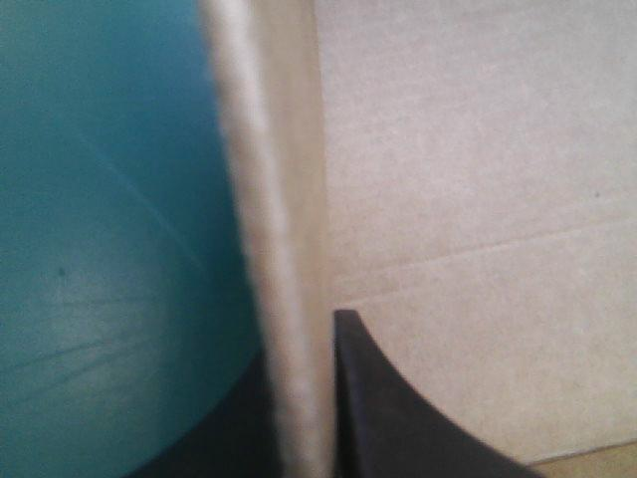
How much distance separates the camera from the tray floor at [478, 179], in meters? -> Somewhere near 0.153 m.
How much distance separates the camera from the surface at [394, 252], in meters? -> Somewhere near 0.149 m.
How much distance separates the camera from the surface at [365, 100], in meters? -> Somewhere near 0.148 m.
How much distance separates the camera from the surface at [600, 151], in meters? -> Somewhere near 0.154 m.
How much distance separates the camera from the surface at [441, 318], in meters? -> Somewhere near 0.152 m.
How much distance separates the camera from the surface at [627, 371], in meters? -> Somewhere near 0.159 m.
